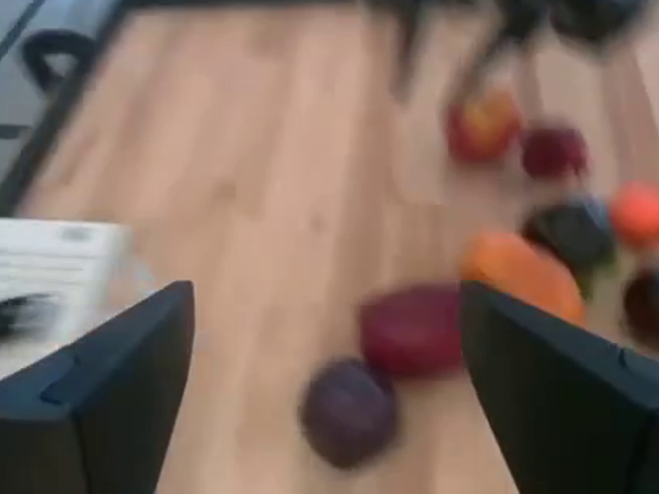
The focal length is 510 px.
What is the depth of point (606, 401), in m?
0.064
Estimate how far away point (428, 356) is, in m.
0.313
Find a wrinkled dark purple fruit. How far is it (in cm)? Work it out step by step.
Position in the image: (349, 405)
Edge pixels: (313, 378), (384, 449)
Apparent size = sqrt((384 - 313)^2 + (449 - 378)^2) = 100 px
Actual size ≈ 5.8 cm
Distance from the camera = focal length * actual size / apparent size = 510 * 5.8 / 100 = 29.6 cm
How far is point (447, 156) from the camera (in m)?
0.454
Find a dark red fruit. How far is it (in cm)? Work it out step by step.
Position in the image: (555, 153)
Edge pixels: (555, 126), (555, 178)
Apparent size = 178 - 126 = 52 px
Actual size ≈ 4.2 cm
Distance from the camera = focal length * actual size / apparent size = 510 * 4.2 / 52 = 41.2 cm
